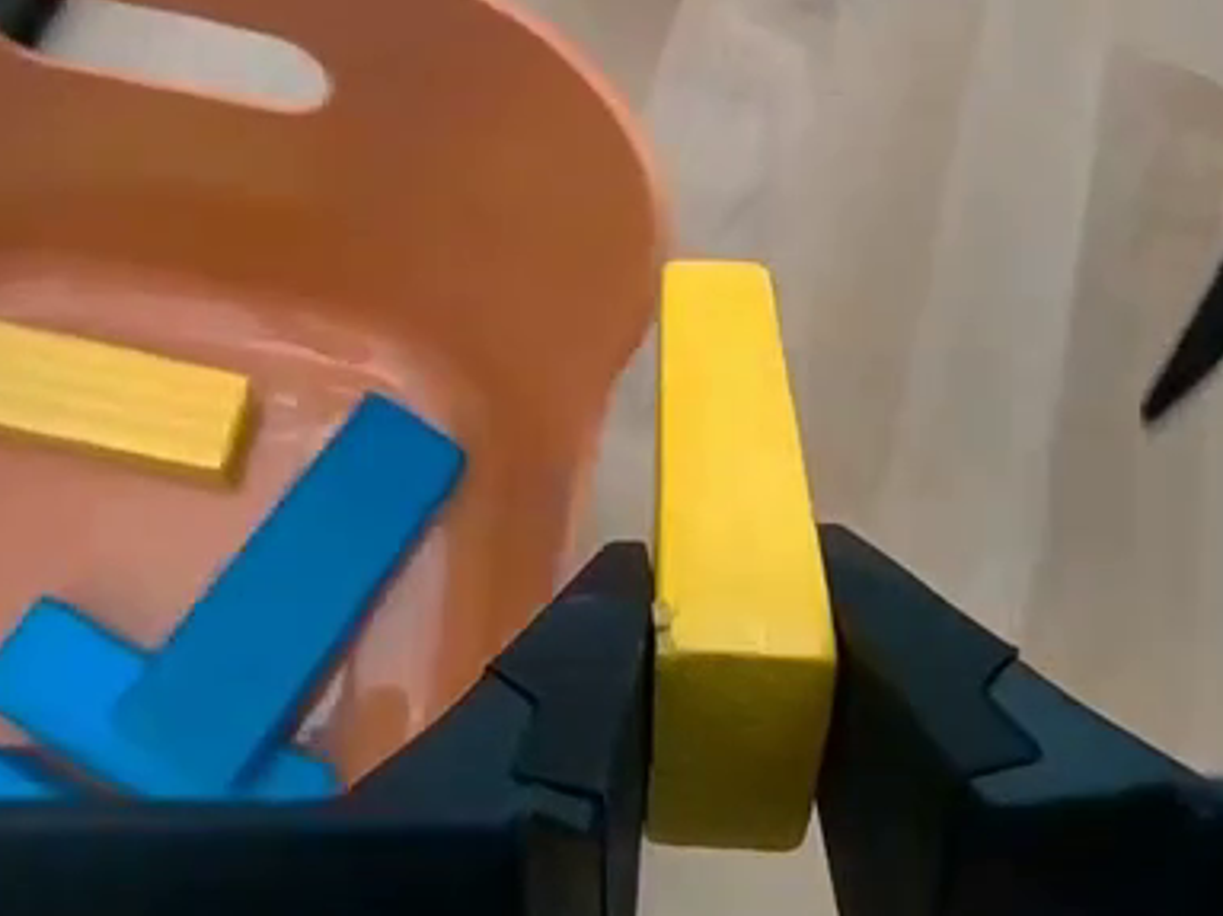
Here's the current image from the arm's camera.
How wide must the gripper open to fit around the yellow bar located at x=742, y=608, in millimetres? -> 14 mm
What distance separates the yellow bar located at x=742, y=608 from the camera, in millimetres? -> 86 mm
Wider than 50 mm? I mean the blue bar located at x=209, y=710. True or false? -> false
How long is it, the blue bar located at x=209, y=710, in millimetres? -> 87 mm
